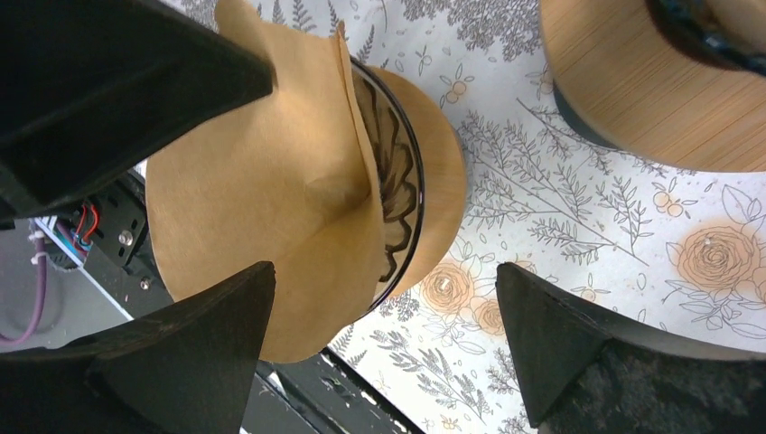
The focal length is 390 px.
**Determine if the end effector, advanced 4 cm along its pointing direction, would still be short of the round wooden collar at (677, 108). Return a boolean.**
false

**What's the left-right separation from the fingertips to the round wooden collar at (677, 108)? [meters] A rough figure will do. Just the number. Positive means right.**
0.09

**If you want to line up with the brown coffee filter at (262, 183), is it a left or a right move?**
left

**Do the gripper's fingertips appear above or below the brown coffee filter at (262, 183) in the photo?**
below

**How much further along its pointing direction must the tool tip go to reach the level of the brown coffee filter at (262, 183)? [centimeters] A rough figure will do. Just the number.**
3

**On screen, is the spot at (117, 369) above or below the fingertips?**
below

